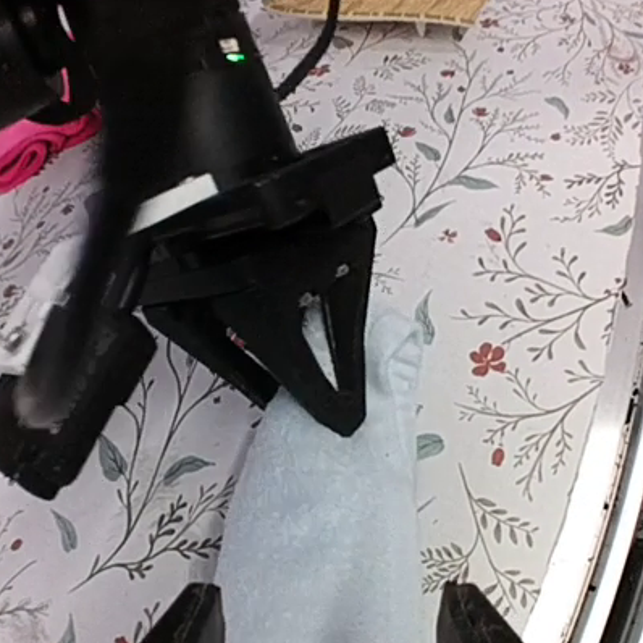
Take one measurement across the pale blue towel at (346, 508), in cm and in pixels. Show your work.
Actual span ~ 6.9 cm
Endpoints: (229, 507), (416, 509)
Apparent span = sqrt((416 - 229)**2 + (509 - 507)**2) = 187 px
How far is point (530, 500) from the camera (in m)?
0.217
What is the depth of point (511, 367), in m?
0.252
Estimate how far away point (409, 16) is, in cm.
38.9
